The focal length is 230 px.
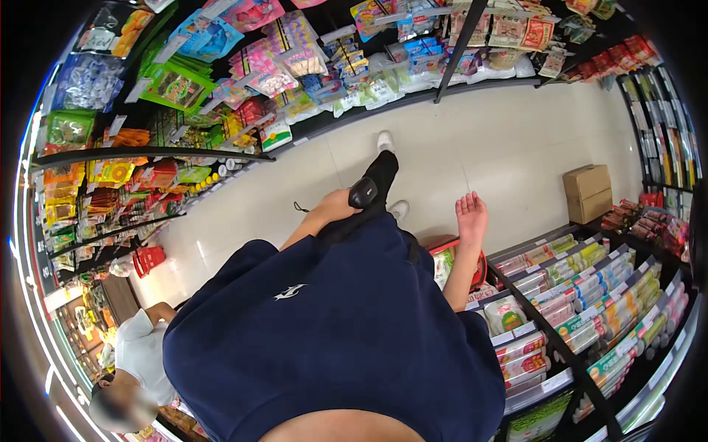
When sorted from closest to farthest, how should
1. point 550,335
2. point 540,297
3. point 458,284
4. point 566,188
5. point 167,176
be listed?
point 458,284
point 550,335
point 540,297
point 167,176
point 566,188

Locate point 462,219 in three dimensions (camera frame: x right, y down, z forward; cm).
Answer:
(26.3, -4.2, 54.8)

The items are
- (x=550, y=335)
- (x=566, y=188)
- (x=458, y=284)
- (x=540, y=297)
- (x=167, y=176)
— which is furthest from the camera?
(x=566, y=188)

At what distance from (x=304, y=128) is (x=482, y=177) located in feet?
3.85

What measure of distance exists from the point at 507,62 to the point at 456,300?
1.28 metres

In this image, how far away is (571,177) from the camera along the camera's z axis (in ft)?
3.31

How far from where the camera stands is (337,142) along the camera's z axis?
1.40 metres

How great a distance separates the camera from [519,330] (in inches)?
26.19

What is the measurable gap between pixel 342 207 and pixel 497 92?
53.18 inches

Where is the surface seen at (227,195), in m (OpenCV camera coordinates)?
(-1.087, -0.329, 1.603)

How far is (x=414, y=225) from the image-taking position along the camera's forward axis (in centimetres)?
147.9

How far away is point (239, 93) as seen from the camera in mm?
711

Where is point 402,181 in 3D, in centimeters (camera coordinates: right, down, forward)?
(27.3, -35.6, 144.9)

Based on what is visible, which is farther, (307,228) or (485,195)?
(485,195)

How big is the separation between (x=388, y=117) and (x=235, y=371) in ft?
4.86

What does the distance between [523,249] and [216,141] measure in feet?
6.62

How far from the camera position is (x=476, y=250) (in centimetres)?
48.3

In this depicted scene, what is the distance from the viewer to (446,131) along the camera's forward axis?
1.27 meters

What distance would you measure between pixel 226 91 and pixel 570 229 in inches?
87.83

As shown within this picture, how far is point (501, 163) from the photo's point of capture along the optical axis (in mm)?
1213

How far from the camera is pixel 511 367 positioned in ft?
2.04
